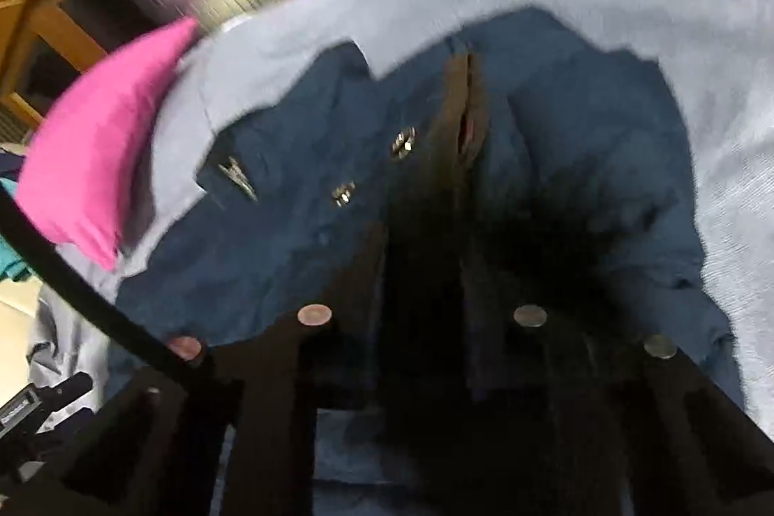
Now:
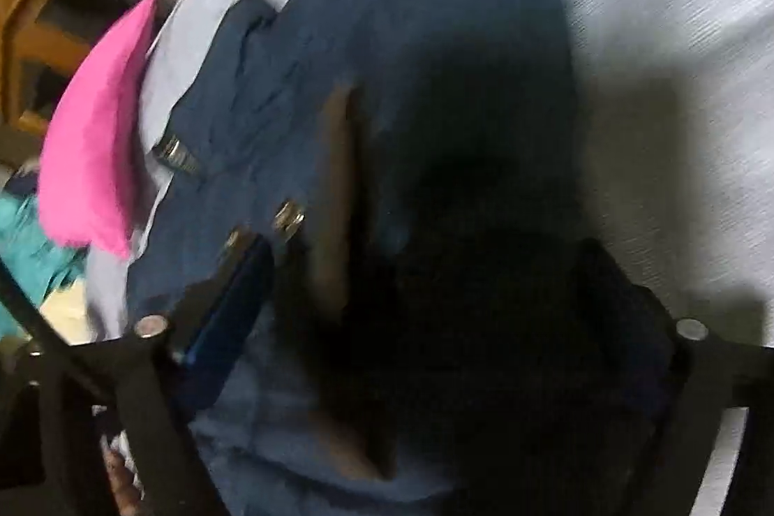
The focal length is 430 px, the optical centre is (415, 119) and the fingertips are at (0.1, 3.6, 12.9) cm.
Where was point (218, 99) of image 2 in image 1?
[301, 128]
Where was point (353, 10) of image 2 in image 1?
[506, 80]
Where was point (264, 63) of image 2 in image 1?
[362, 107]
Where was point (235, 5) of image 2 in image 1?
[335, 47]
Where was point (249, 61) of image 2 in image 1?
[345, 100]
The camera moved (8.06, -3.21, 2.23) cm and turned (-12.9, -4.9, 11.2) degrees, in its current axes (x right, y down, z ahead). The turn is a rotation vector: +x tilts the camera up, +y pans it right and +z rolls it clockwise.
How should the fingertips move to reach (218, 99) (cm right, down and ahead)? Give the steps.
Same point in image 1: (301, 128)
Lens distortion: too large to triangulate
Depth ≈ 28.3 cm
Right of the camera ≈ -14.0 cm
Down from the camera ≈ -1.4 cm
Offset = (right, down, depth) - fingertips = (-14.0, -1.4, 28.3) - (0.1, 3.6, 12.9) = (-14.1, -5.0, 15.4) cm
Would closing now pinch that exact spot? no
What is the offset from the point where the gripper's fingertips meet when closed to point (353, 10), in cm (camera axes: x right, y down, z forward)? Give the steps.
Same point in image 1: (506, 80)
Lens distortion: small
Without the rotation = (506, 80) rotated by (12.9, 4.9, -11.2) degrees = (531, -45)
Shift in x = 531 - 353 = 178 px
Pixels from centre = 531 - 415 = 116 px
Depth = (focal length * move right - pixels from centre * move ahead) / shift = (430 * 8.06 - 116 * 2.23) / 178 = (3465.8 - 258.68) / 178 = 3207.12 / 178 = 18.0 cm
Right of the camera ≈ -2.7 cm
Down from the camera ≈ -4.7 cm
Offset = (right, down, depth) - fingertips = (-2.7, -4.7, 18.0) - (0.1, 3.6, 12.9) = (-2.8, -8.3, 5.1) cm
Would closing now pinch that exact spot? no
